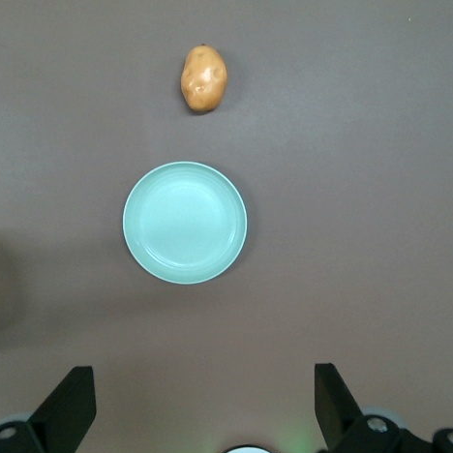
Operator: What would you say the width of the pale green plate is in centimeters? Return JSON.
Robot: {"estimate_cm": 19.7}
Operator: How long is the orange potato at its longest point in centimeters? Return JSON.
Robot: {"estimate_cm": 9.3}
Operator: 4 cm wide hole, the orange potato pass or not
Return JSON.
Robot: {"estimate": false}
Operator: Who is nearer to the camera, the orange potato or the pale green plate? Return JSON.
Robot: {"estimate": "orange potato"}
